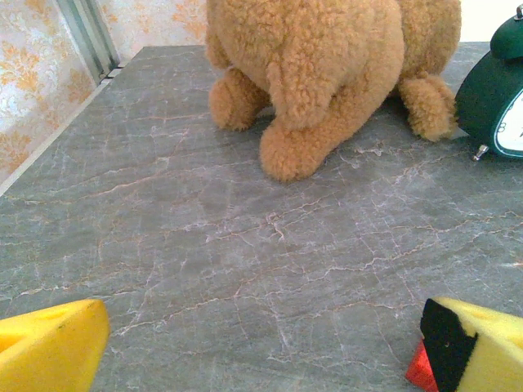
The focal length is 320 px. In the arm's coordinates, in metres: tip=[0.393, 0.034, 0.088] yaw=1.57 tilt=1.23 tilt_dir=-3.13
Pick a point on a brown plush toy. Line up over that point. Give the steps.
Brown plush toy: at (327, 73)
Spot straight below the gripper: (270, 389)
Offset right in the picture ≈ 0.038 m
Offset up in the picture ≈ 0.138 m
Picture right, in the arm's axes = (cos(yaw), sin(yaw)) = (cos(1.57), sin(1.57)) = (0.001, 1.000)
Picture up, in the arm's axes = (-sin(yaw), cos(yaw)) = (-1.000, 0.001)
Move = offset right · picture right + offset up · picture up = 0.038 · (0.001, 1.000) + 0.138 · (-1.000, 0.001) = (-0.138, 0.038) m
New position = tip + move = (0.393, 0.034) + (-0.138, 0.038) = (0.255, 0.072) m
Distance to move = √((-0.138)² + 0.038²) = 0.143 m
Lined up already (within 0.02 m)? 0.143 ≥ 0.02, so no
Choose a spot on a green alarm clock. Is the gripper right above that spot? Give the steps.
Green alarm clock: at (498, 90)
Spot straight below the gripper: (270, 389)
Offset right in the picture ≈ 0.154 m
Offset up in the picture ≈ 0.154 m
Picture right, in the arm's axes = (cos(yaw), sin(yaw)) = (cos(1.57), sin(1.57)) = (0.001, 1.000)
Picture up, in the arm's axes = (-sin(yaw), cos(yaw)) = (-1.000, 0.001)
Move = offset right · picture right + offset up · picture up = 0.154 · (0.001, 1.000) + 0.154 · (-1.000, 0.001) = (-0.154, 0.154) m
New position = tip + move = (0.393, 0.034) + (-0.154, 0.154) = (0.239, 0.188) m
Distance to move = √((-0.154)² + 0.154²) = 0.218 m
Lined up (within 0.02 m)? 0.218 ≥ 0.02, so no
